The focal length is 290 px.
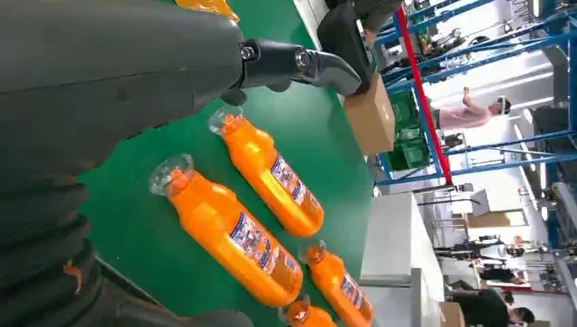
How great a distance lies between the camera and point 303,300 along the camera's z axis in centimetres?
50.6

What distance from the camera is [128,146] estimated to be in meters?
0.34

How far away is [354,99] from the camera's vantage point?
39.25 inches
